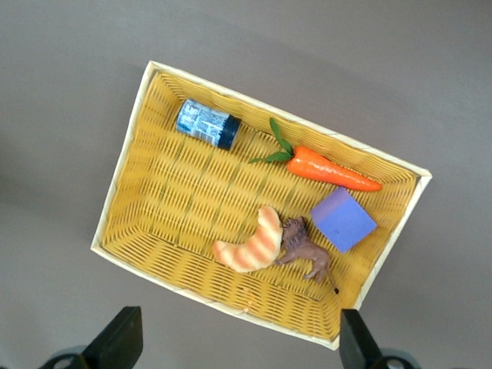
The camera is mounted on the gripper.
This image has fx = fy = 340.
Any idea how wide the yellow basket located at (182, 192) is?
386 mm
